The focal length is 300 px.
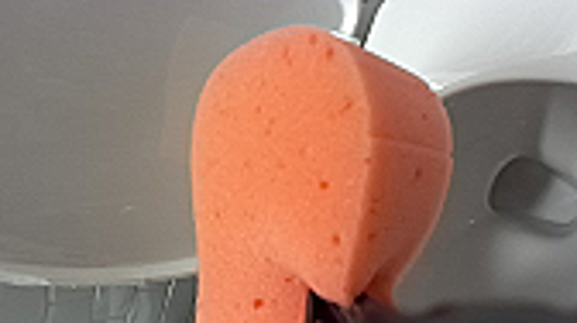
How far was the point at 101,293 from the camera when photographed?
65.4 cm

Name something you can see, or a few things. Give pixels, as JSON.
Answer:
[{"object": "sponge", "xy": [317, 173]}, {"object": "white bowl", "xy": [516, 214]}]
